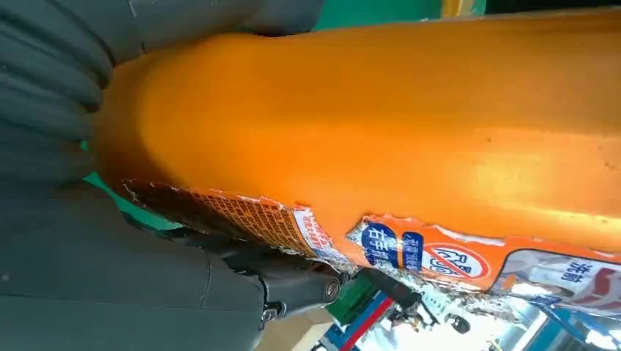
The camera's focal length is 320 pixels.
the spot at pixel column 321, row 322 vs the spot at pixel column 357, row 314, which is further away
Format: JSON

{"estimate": "spot at pixel column 357, row 314"}

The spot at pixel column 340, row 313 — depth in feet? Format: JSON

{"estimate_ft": 6.8}

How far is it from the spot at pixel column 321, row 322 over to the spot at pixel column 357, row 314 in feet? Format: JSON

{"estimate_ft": 5.4}

